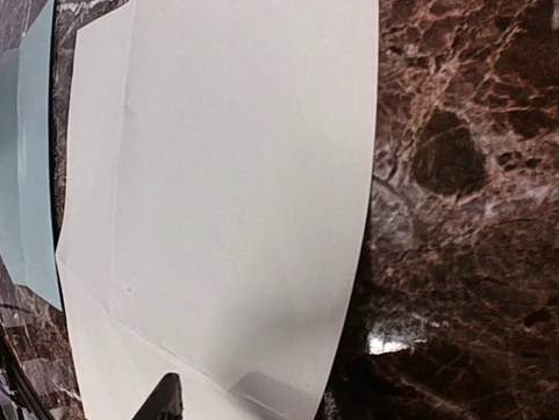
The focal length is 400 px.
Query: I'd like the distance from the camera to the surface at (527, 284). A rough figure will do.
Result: Maybe 0.07 metres.
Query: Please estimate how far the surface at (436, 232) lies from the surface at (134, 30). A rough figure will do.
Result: Estimated: 0.14 metres.
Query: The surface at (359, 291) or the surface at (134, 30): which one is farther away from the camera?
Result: The surface at (134, 30), it's more distant.
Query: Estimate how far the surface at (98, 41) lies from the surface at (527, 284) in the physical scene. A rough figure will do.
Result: About 0.20 metres.
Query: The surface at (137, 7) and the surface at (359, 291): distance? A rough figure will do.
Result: Somewhere around 0.14 metres.
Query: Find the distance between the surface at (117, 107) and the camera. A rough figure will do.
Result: 0.16 metres.
